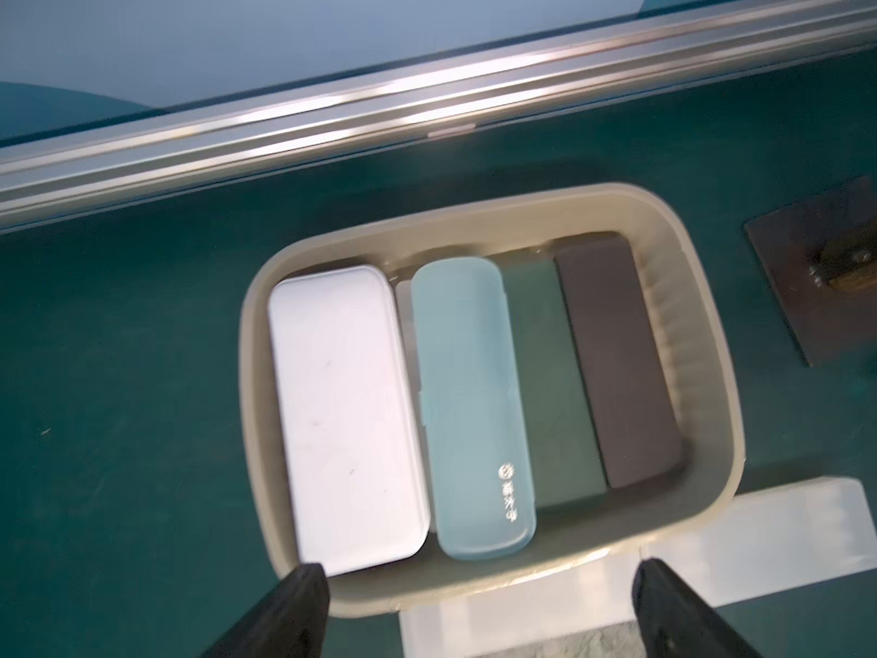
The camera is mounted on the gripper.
- Assuming x increases rightward, does the beige storage box at (720, 364) have a smaller x-coordinate than the image's centre pixel? Answer in JSON.
- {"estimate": "no"}
- Were the beige storage box at (720, 364) exchanged with an item placed at the very middle of the picture, in which direction, left or right, would the beige storage box at (720, 364) be carried? Answer in JSON.
- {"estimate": "left"}
